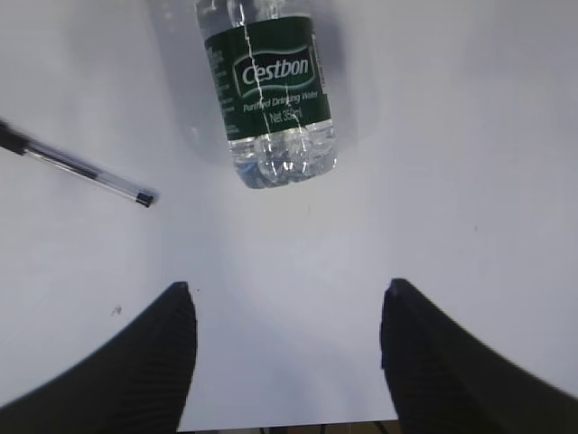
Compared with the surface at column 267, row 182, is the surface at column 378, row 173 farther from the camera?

yes

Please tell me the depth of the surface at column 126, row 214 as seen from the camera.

around 11.6 inches

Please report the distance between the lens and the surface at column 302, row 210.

around 11.7 inches

